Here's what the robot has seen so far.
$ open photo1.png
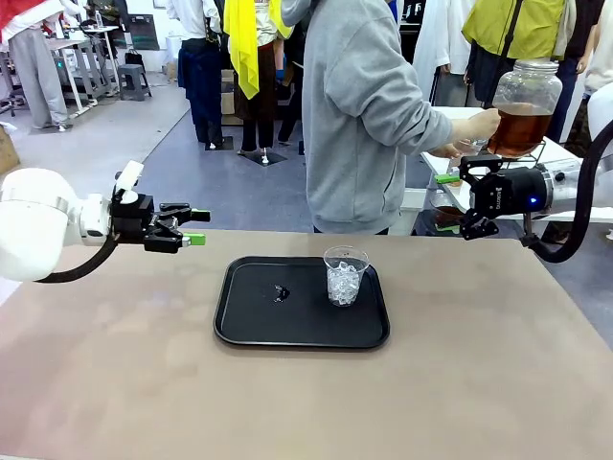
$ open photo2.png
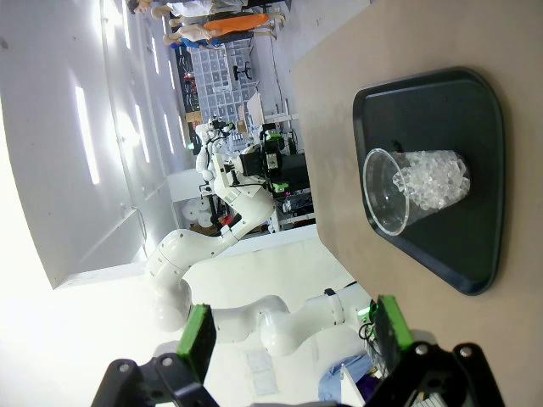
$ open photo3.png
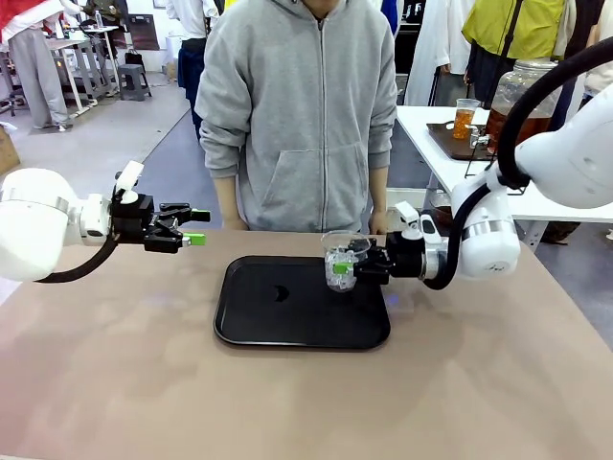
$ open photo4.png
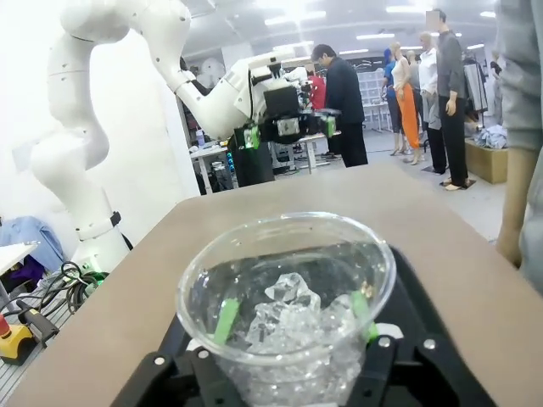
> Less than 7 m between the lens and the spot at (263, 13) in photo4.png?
Yes.
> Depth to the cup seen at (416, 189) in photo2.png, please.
Roughly 0.272 m.
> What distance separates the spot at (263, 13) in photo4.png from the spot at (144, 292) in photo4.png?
Roughly 4.709 m.
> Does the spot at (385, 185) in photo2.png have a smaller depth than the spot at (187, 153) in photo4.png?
Yes.
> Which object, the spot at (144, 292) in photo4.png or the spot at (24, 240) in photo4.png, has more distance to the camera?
The spot at (24, 240) in photo4.png.
